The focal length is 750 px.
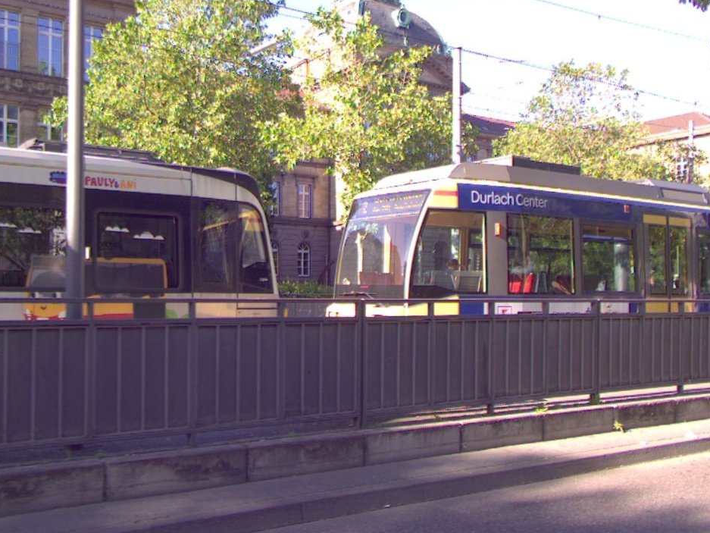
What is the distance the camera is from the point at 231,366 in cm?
499

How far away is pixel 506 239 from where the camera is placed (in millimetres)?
12239

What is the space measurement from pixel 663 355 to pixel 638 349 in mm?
484

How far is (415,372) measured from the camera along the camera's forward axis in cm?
607

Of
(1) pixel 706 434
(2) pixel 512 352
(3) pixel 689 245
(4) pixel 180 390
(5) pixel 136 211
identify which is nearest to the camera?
(4) pixel 180 390

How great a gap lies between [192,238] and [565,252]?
638cm

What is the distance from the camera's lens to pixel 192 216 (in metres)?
12.3

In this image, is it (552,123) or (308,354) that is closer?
(308,354)

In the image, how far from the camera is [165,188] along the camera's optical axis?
1201 cm

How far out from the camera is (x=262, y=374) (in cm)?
521

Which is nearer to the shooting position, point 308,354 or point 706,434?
point 308,354

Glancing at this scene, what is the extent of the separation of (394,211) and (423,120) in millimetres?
9179

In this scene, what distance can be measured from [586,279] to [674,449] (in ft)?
22.8

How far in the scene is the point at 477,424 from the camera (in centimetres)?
629

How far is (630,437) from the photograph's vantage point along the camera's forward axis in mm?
7069

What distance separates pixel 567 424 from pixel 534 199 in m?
6.42

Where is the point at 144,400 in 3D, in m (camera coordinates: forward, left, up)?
(4.60, 1.34, -0.82)

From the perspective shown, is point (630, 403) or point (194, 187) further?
point (194, 187)

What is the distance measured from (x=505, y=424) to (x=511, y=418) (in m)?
0.08

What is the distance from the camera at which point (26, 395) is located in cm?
413

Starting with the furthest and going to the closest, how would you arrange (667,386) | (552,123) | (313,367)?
(552,123), (667,386), (313,367)

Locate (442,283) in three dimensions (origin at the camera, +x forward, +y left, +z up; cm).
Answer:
(1203, -132, -25)

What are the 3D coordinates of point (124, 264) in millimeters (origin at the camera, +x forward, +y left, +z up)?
(11463, 3663, 36)
